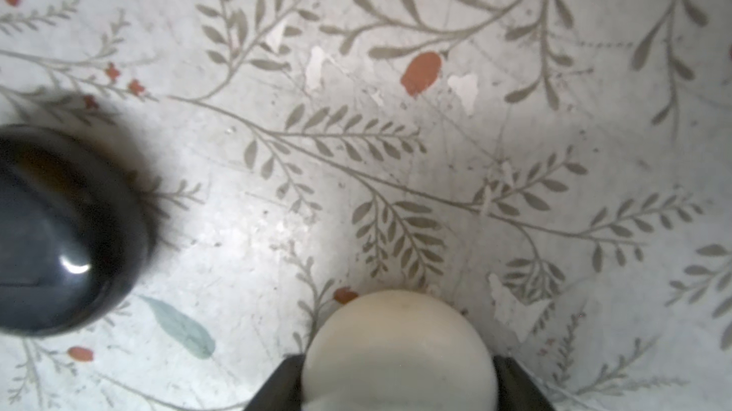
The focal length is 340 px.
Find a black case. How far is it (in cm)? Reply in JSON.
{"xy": [33, 231], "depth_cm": 7.6}
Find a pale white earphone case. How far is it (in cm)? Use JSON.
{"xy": [400, 388], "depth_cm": 8.0}
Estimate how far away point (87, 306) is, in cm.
8.2
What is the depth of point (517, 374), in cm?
8.4
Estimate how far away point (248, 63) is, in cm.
8.5
